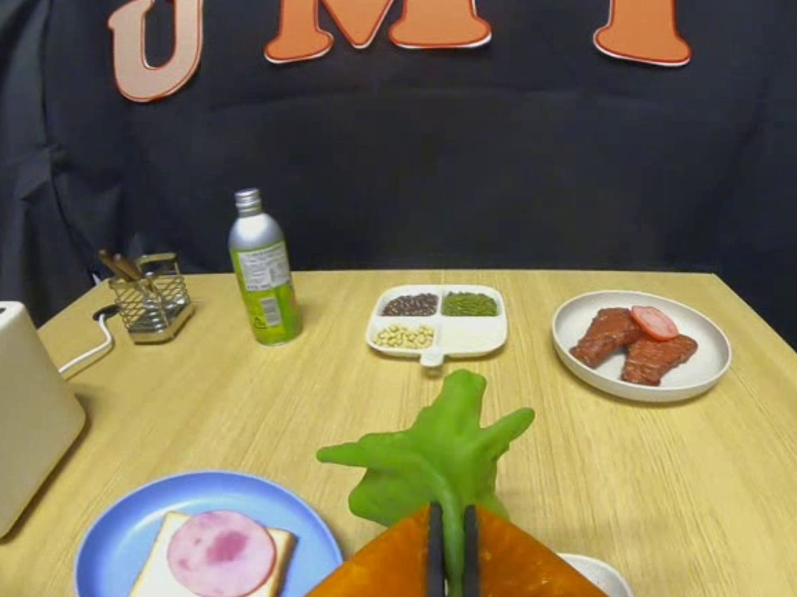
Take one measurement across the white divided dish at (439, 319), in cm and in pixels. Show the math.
Real span: about 16.3 cm
Edge pixels: (366, 328), (508, 323)
Span in pixels = sqrt((508 - 366)^2 + (328 - 323)^2) = 142 px
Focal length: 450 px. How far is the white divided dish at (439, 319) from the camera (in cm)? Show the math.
Depth = focal length * real span / span in pixels = 450 * 16.3 / 142 = 51.7 cm
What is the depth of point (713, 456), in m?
0.324
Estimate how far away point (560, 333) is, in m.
0.483
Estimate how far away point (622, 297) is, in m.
0.542
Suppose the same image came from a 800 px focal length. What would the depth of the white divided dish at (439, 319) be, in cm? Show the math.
Depth = focal length * real span / span in pixels = 800 * 16.3 / 142 = 91.8 cm
